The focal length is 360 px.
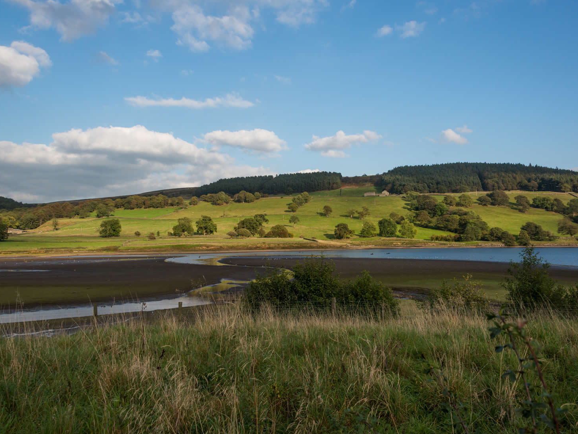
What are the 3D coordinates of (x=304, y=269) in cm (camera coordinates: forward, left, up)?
(1561, -69, -235)

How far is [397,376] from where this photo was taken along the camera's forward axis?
5.13 metres

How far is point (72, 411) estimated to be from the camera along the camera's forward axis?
417 cm

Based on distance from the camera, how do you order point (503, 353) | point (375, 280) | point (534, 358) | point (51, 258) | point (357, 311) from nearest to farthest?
point (534, 358) < point (503, 353) < point (357, 311) < point (375, 280) < point (51, 258)

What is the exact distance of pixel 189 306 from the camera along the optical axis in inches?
818

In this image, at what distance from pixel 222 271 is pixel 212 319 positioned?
34132mm

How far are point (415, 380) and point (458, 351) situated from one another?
1246 mm

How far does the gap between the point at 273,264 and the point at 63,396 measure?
44806mm

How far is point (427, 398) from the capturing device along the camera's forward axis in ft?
15.0

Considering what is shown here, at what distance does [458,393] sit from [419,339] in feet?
8.31

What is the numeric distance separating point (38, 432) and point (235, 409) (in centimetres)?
201

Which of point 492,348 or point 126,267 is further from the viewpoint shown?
point 126,267

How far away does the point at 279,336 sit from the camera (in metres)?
7.03

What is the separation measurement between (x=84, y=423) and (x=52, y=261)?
2491 inches

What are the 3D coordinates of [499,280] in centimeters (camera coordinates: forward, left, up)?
(3228, -1943, -595)

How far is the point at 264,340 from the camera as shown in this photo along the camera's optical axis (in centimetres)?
668

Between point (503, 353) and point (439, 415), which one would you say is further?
point (503, 353)

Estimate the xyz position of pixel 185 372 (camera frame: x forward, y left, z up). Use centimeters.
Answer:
(484, 139, -211)

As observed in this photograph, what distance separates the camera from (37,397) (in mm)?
4581

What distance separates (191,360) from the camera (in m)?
5.78

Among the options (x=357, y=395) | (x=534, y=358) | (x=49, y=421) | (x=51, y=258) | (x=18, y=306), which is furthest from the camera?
(x=51, y=258)

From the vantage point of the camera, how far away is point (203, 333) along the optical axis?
7456 mm

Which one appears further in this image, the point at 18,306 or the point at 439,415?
the point at 18,306
